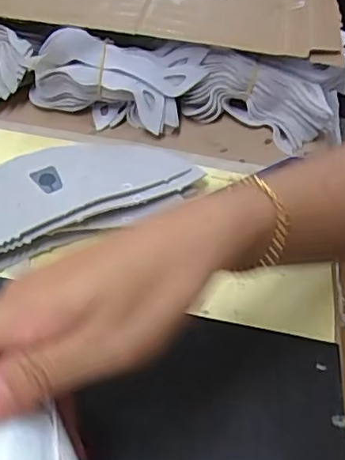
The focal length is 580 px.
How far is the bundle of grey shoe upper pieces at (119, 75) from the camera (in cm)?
48.3
